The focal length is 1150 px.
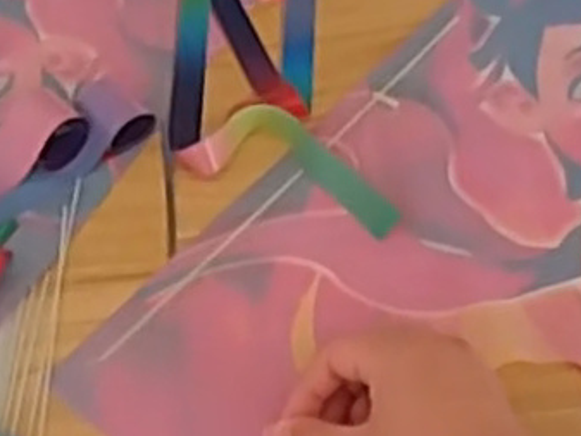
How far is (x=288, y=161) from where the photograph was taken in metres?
0.668

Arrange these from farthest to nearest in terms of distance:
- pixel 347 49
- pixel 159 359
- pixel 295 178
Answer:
pixel 347 49, pixel 295 178, pixel 159 359

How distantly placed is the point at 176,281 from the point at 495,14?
0.924 feet

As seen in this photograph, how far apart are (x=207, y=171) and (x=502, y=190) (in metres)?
0.170

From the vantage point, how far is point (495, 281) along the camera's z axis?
0.621 m

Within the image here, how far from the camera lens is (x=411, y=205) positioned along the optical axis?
2.135 ft

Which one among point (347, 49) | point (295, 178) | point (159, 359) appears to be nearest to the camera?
point (159, 359)

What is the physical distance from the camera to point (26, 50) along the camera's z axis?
28.84 inches

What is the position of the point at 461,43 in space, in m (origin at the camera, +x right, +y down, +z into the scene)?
(0.109, -0.111, 0.726)

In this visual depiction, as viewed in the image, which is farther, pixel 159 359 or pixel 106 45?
pixel 106 45

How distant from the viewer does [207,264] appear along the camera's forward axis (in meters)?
0.633

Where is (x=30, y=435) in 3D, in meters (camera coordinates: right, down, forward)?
(-0.128, 0.106, 0.574)

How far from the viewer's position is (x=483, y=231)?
63.9 cm

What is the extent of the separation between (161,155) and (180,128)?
0.89 inches

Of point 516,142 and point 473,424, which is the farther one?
point 516,142

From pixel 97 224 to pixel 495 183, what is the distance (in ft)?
0.748

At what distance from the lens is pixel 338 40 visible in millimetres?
737

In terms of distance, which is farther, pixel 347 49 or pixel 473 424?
pixel 347 49

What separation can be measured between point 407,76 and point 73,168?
0.213 meters

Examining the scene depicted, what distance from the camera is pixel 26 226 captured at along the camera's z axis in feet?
2.108

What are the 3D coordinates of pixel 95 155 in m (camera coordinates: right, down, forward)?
(-0.114, -0.036, 0.671)

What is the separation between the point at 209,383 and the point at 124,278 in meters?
0.079

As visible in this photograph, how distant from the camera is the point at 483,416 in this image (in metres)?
0.484
